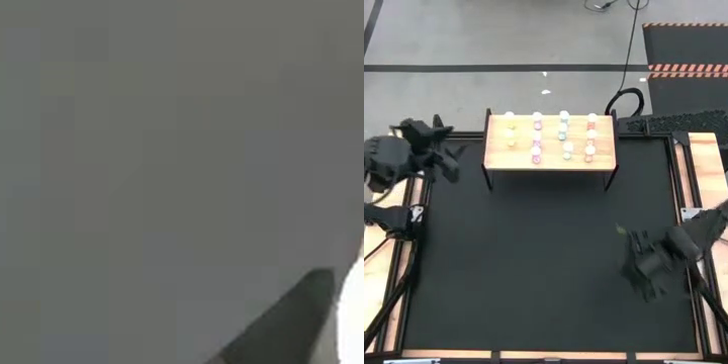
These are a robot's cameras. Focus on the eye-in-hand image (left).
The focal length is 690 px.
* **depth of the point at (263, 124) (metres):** 0.23
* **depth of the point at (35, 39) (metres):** 0.25
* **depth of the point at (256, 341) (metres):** 0.08
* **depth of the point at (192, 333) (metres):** 0.25
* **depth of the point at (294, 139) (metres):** 0.23
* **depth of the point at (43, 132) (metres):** 0.25
